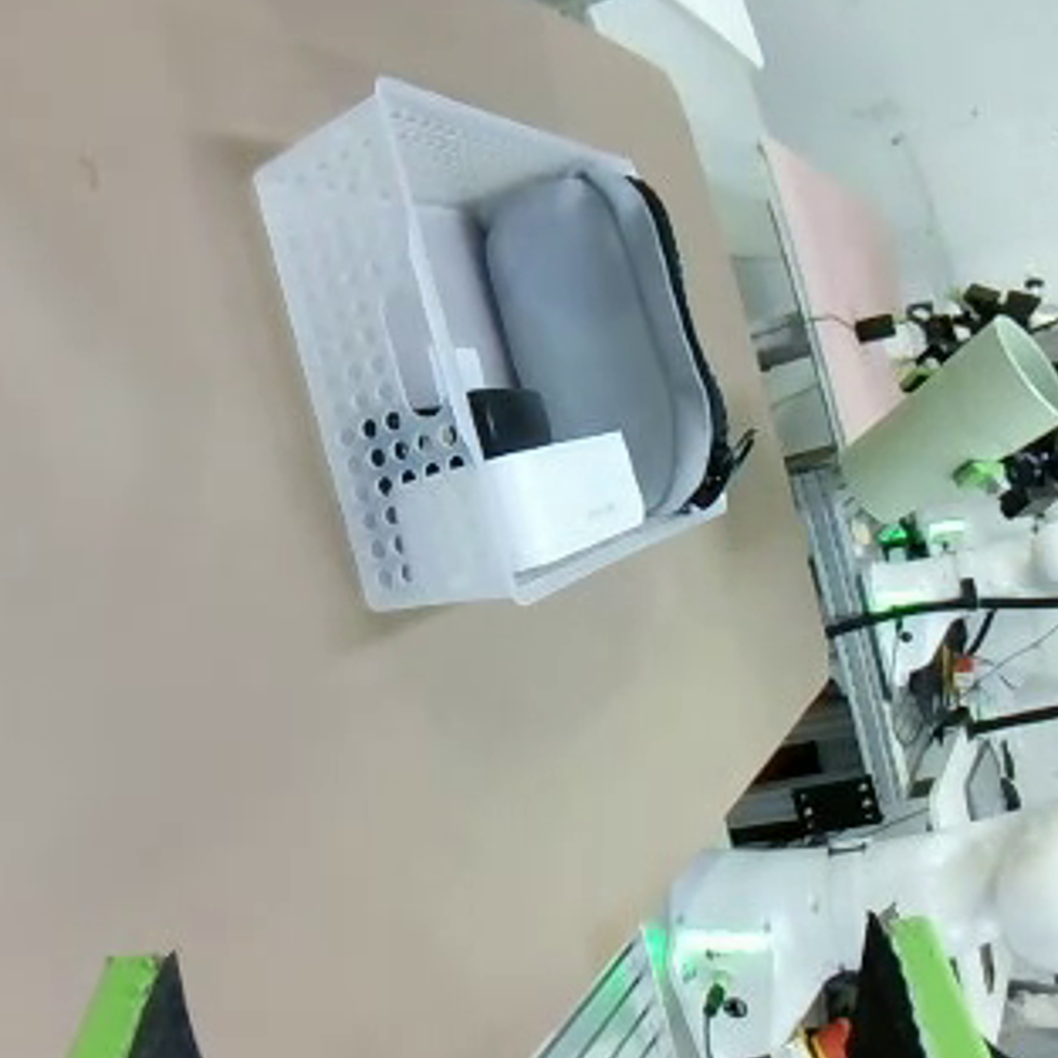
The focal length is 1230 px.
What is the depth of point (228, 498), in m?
0.44
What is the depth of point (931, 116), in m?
2.63
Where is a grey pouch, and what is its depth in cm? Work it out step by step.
Pixel: (572, 326)
Endpoints: (554, 175), (657, 518)
Span in pixels = √((657 - 554)² + (518 - 175)²) = 358 px
Real span ≈ 19.0 cm
Depth = focal length · real span / span in pixels = 1230 · 19.0 / 358 = 65.3 cm
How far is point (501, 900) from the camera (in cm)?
55.0
